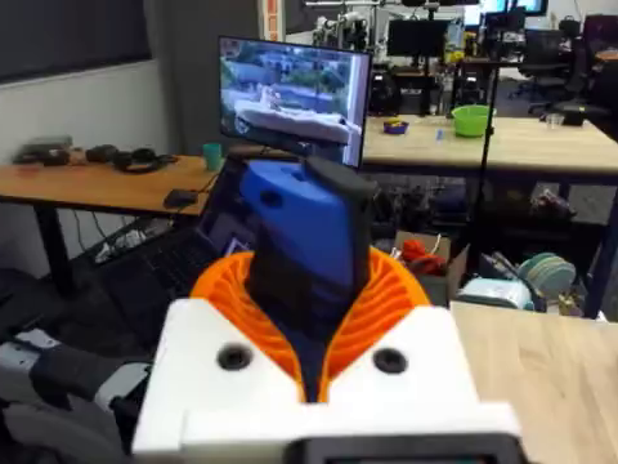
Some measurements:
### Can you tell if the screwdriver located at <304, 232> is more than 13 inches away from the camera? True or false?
False

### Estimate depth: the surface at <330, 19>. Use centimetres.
432.9 centimetres

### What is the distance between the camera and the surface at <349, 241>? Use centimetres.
16.1 centimetres

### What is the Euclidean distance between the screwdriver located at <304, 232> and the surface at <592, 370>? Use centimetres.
77.8 centimetres

